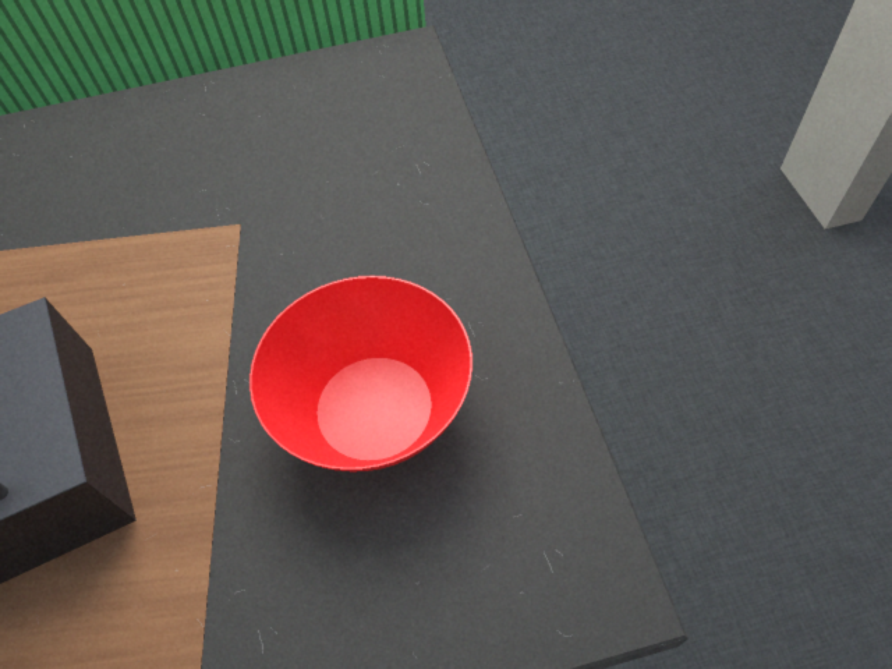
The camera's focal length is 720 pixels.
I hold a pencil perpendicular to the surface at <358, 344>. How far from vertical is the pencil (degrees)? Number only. 57
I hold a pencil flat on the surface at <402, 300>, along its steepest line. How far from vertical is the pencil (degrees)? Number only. 23
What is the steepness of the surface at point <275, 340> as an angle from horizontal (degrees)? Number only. 71
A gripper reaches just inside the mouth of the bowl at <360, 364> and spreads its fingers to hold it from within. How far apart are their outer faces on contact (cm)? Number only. 14
